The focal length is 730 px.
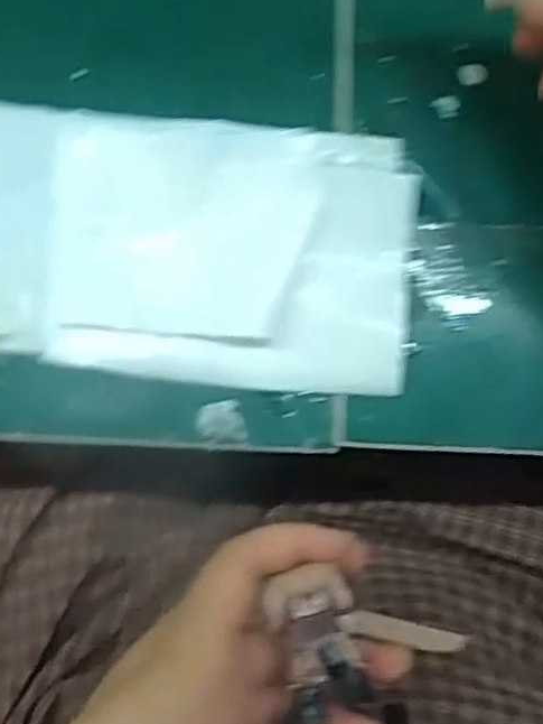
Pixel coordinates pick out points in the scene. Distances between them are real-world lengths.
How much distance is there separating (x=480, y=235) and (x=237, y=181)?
0.10 m

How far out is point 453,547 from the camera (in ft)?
1.47

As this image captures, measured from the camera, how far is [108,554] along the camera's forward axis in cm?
39.8

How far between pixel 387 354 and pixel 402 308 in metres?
0.02

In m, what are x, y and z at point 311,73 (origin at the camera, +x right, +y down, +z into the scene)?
(0.017, -0.120, 0.296)

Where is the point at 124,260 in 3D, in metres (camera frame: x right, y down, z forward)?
(-0.056, -0.039, 0.272)

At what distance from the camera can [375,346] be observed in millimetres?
284

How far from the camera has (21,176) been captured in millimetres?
271

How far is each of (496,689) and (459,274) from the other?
0.20 meters

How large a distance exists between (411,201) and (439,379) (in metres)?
0.07

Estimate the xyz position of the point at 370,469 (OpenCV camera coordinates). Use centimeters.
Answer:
(6.7, 7.3, 51.9)

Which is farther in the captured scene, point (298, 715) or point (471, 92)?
point (471, 92)

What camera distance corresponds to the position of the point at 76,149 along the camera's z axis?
0.897 ft

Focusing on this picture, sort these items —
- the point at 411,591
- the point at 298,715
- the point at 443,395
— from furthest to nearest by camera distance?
the point at 411,591 > the point at 443,395 > the point at 298,715

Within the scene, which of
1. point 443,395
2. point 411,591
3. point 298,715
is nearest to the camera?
point 298,715

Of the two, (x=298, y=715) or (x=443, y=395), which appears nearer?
(x=298, y=715)

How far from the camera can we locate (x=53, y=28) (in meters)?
0.28

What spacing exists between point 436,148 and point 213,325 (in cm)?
11.8

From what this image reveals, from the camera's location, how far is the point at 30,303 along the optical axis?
0.27 metres

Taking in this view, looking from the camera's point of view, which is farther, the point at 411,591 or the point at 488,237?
the point at 411,591

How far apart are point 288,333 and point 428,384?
2.28 inches

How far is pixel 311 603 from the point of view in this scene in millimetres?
274

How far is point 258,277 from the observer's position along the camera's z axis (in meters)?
0.28
